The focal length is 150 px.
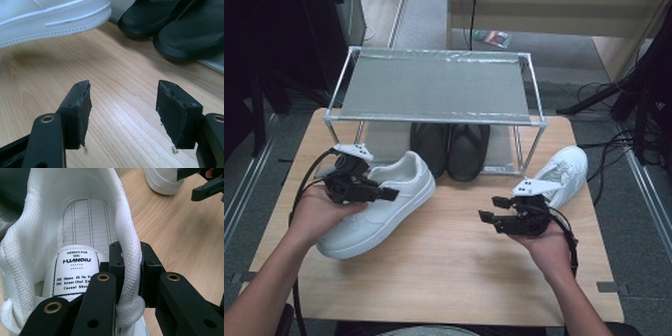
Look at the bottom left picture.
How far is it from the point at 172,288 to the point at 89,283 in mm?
37

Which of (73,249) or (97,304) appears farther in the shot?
(73,249)

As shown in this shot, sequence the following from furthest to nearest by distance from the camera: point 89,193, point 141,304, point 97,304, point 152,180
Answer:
point 152,180 → point 89,193 → point 141,304 → point 97,304

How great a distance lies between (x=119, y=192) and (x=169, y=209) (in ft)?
0.954

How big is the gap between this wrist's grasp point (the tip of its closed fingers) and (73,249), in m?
0.055

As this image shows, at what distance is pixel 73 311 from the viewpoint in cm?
6.6

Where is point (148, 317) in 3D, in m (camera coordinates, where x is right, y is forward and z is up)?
(0.059, 0.241, -0.105)

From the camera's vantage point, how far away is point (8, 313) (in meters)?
0.082

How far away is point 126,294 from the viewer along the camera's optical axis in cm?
8.1

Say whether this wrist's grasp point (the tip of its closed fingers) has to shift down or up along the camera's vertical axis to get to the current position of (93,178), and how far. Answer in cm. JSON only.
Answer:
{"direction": "up", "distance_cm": 7.4}

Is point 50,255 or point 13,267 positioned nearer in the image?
point 13,267

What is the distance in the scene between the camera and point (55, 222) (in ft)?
0.541

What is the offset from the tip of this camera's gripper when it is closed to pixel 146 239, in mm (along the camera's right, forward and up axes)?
(58, 190, 26)

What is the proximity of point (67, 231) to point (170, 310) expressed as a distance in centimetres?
13.6

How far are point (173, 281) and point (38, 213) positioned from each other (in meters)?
0.098

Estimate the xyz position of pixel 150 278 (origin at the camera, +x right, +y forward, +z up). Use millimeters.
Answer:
(21, 82, -15)

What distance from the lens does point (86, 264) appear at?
0.403 feet

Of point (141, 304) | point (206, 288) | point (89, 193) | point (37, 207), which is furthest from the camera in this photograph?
point (206, 288)

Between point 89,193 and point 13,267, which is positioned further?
point 89,193

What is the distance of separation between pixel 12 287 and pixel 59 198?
111 mm

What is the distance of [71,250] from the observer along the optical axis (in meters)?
0.139

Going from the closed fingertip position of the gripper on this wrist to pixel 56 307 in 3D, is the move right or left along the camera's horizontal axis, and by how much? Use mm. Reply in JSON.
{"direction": "left", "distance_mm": 34}

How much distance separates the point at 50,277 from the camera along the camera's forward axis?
114 mm

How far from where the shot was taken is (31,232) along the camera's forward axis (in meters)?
0.097

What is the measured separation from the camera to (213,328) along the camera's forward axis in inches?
1.84

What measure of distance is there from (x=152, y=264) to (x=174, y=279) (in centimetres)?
1.4

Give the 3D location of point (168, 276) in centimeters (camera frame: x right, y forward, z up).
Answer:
(2.8, 7.5, -1.2)
